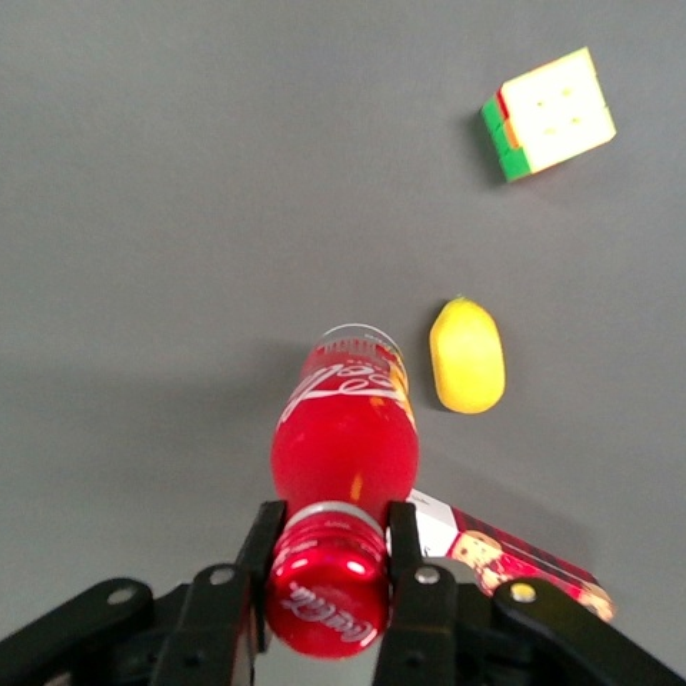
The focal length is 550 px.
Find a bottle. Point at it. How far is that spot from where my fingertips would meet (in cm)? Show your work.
Where the fingertips would meet: at (330, 532), depth: about 15.5 cm
Bottle: at (345, 456), depth: about 16.0 cm
Ahead = object depth - fingertip depth = 16.0 - 15.5 = 0.5 cm
Right of the fingertips: about 0.4 cm
Down from the fingertips: about -2.0 cm
Straight-line distance = sqrt(ahead^2 + right^2 + down^2) = sqrt(0.5^2 + 0.4^2 + (-2.0)^2) = 2.1 cm
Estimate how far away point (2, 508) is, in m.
0.432
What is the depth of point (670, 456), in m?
0.448
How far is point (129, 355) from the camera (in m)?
0.413
